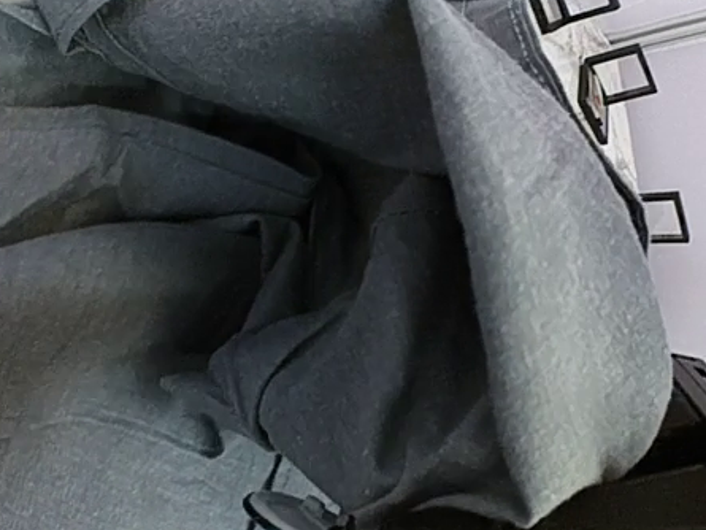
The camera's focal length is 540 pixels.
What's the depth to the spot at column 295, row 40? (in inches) 4.0 inches.
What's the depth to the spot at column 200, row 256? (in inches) 6.4 inches.
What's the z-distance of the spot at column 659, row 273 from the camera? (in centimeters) 68.2 centimeters.
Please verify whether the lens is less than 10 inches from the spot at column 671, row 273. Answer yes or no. No.
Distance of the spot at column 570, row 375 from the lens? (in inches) 3.1 inches.
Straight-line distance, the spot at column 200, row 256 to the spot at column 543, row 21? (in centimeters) 43.6 centimeters.
